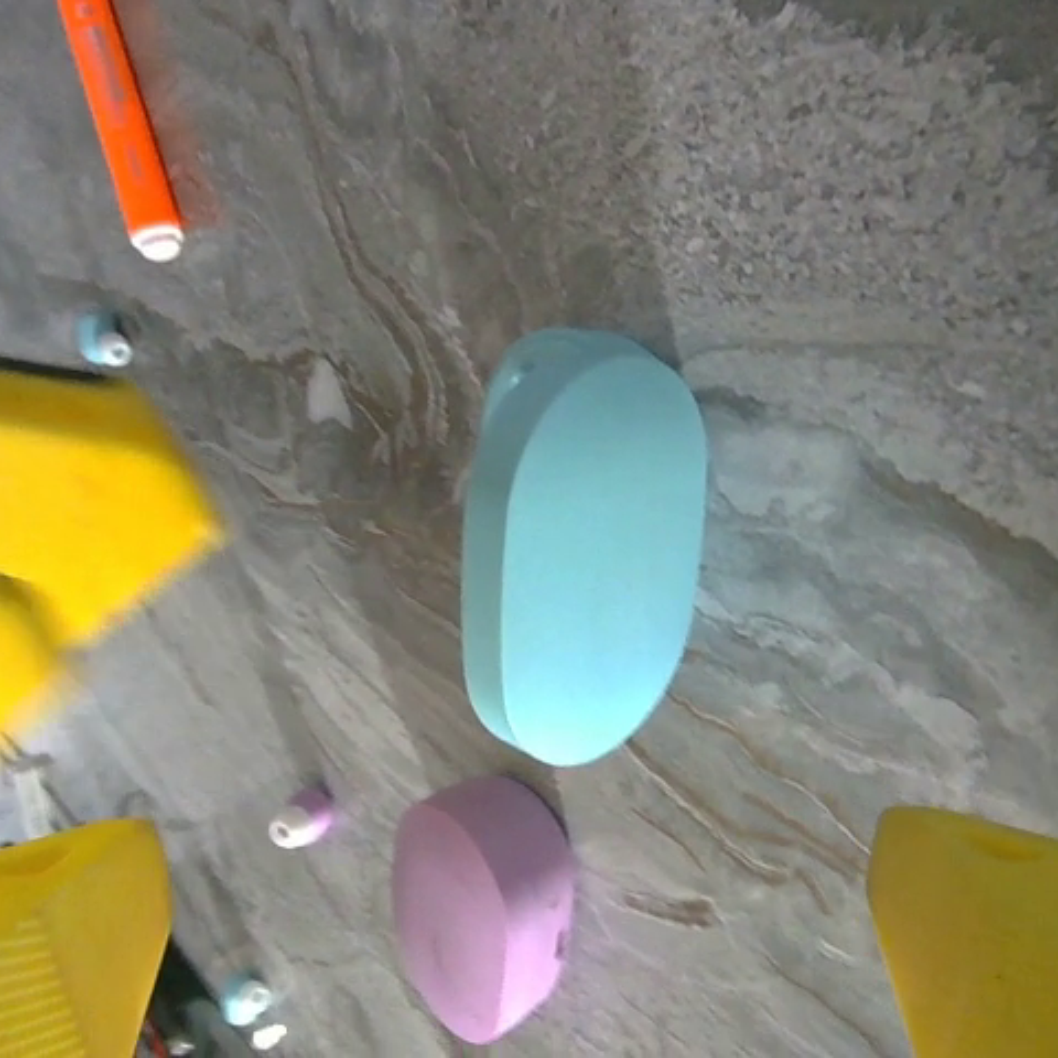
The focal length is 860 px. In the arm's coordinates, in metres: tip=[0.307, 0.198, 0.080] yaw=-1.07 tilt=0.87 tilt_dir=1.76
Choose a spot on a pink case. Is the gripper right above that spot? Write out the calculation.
Pink case: pixel (486, 865)
Spot straight below the gripper: (826, 692)
Error right in the picture ≈ -0.058 m
Error up in the picture ≈ -0.047 m
Picture right, in the arm's axes = (cos(yaw), sin(yaw)) = (cos(-1.07), sin(-1.07)) = (0.480, -0.877)
Picture up, in the arm's axes = (-sin(yaw), cos(yaw)) = (0.877, 0.480)
Move = error right * picture right + error up * picture up = -0.058 * (0.480, -0.877) + (-0.047) * (0.877, 0.480) = (-0.069, 0.028) m
New position = tip + move = (0.307, 0.198) + (-0.069, 0.028) = (0.238, 0.226) m
Distance to move = sqrt((-0.069)^2 + 0.028^2) = 0.074 m
Lined up (within 0.02 m)? 0.074 >= 0.02, so no
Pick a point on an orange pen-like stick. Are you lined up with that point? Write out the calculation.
Orange pen-like stick: pixel (146, 208)
Spot straight below the gripper: (826, 692)
Error right in the picture ≈ -0.220 m
Error up in the picture ≈ 0.101 m
Picture right, in the arm's axes = (cos(yaw), sin(yaw)) = (cos(-1.07), sin(-1.07)) = (0.480, -0.877)
Picture up, in the arm's axes = (-sin(yaw), cos(yaw)) = (0.877, 0.480)
Move = error right * picture right + error up * picture up = -0.220 * (0.480, -0.877) + 0.101 * (0.877, 0.480) = (-0.017, 0.241) m
New position = tip + move = (0.307, 0.198) + (-0.017, 0.241) = (0.290, 0.439) m
Distance to move = sqrt((-0.017)^2 + 0.241^2) = 0.242 m
Lined up (within 0.02 m)? 0.242 >= 0.02, so no
